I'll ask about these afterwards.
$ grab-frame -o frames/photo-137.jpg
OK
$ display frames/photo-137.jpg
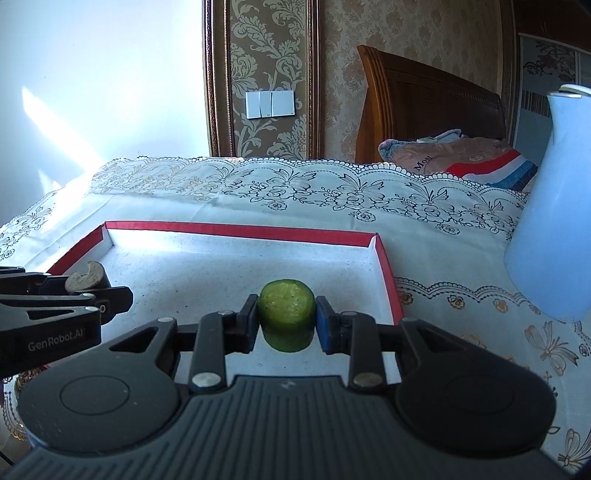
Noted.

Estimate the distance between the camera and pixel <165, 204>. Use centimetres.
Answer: About 39.0 centimeters
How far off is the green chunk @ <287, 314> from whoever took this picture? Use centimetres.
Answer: About 12.1 centimeters
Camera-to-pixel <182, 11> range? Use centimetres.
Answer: About 57.8 centimeters
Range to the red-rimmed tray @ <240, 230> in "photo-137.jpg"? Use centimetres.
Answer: About 26.9 centimeters
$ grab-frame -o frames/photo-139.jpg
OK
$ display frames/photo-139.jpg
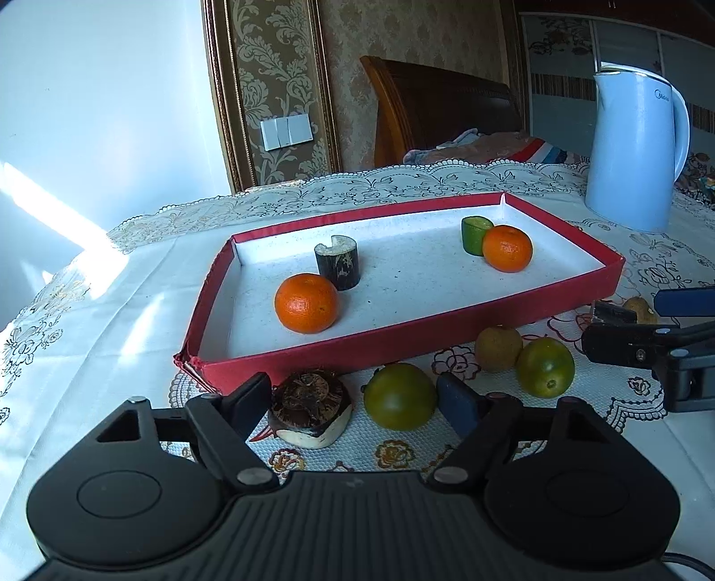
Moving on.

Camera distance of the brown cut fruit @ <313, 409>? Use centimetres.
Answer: About 14.8 centimeters
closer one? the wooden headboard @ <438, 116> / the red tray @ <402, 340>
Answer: The red tray
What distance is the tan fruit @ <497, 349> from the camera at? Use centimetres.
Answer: About 16.8 centimeters
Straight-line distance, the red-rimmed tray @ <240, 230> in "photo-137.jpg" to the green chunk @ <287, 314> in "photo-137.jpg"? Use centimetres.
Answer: About 16.0 centimeters
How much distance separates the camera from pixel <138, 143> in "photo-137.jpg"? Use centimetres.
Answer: About 74.3 centimeters
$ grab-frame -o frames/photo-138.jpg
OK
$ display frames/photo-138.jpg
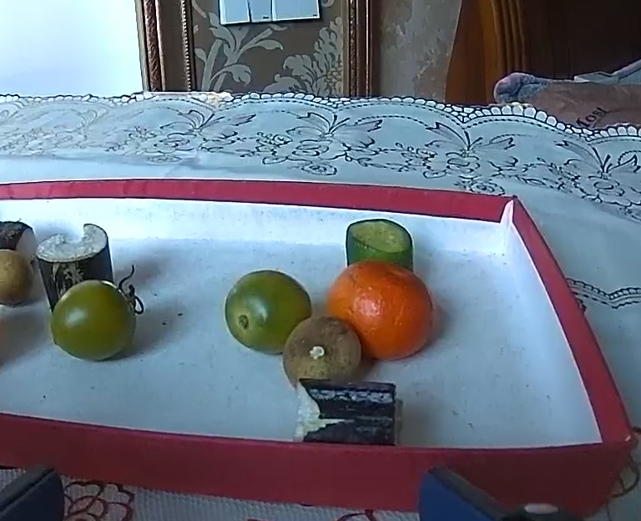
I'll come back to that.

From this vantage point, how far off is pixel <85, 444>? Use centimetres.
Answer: About 16.9 centimeters
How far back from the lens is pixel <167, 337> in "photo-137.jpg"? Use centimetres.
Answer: About 7.5 centimeters
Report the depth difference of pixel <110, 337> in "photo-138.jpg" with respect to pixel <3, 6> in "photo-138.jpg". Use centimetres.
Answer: About -53.1 centimeters
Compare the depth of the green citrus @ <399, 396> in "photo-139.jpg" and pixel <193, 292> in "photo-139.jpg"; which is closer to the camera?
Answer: The green citrus @ <399, 396> in "photo-139.jpg"
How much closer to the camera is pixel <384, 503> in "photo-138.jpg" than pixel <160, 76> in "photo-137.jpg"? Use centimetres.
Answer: 48.6 centimeters
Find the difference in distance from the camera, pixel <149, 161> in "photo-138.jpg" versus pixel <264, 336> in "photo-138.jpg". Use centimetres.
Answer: About 22.4 centimeters
